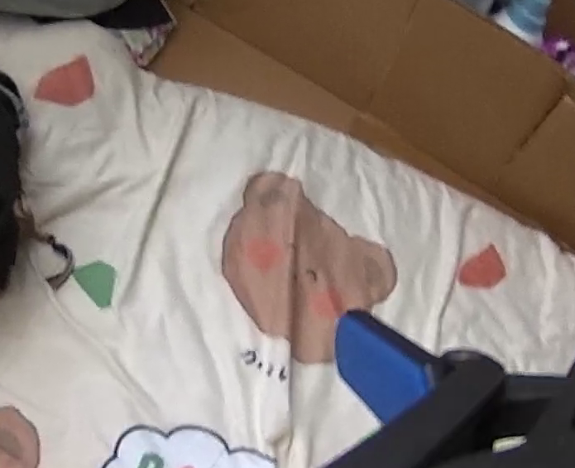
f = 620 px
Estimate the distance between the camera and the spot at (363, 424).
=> About 60.7 cm.
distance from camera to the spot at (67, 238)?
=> About 61.0 cm.
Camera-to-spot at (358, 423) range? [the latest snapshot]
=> About 60.6 cm.
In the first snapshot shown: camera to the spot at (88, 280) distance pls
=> About 59.5 cm.
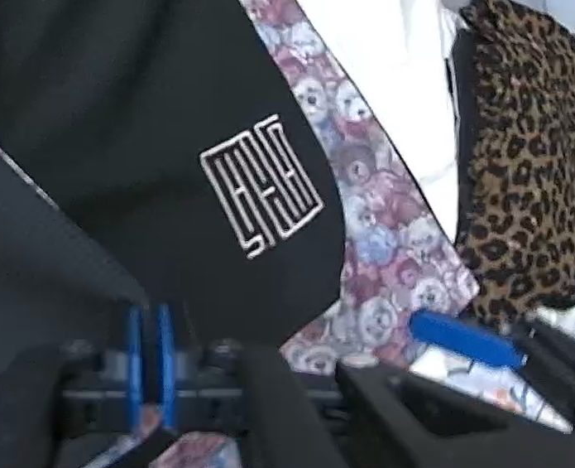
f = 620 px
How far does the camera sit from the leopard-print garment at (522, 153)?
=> About 51.2 cm.
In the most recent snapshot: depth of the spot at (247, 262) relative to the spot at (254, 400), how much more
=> About 29.0 cm.
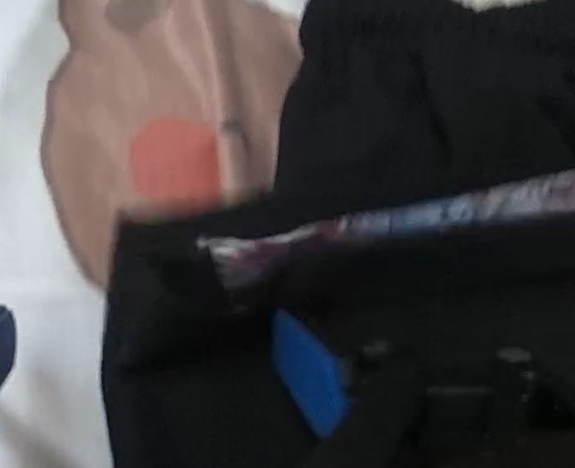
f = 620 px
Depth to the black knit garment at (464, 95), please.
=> About 20.6 cm.
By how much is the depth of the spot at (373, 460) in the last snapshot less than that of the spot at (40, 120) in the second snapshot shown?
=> 23.1 cm.
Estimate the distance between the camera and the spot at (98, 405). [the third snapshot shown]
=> About 16.7 cm.
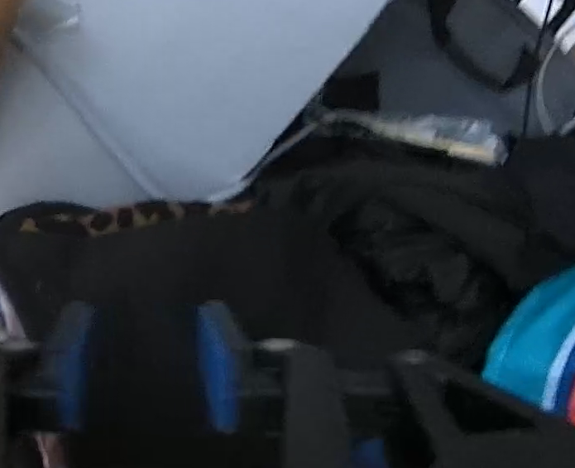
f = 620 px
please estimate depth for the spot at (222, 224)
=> About 33.0 cm.
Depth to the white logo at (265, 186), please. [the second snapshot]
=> About 40.2 cm.
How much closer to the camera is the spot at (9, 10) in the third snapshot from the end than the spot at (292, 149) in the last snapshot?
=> 22.6 cm.
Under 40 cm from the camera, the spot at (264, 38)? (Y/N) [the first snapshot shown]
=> N.
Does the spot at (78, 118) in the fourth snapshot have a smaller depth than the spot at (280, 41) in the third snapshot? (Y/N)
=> N.
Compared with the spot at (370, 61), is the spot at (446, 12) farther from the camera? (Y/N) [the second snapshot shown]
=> Y.
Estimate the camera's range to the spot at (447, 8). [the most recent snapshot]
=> About 60.0 cm.
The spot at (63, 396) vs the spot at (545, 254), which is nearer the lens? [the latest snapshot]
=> The spot at (63, 396).
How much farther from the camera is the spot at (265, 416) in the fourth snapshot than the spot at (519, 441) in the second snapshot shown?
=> 2.8 cm.
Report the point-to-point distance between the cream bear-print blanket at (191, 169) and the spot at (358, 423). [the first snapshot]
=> About 33.9 cm.
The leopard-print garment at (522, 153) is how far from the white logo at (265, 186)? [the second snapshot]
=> About 25.3 cm.
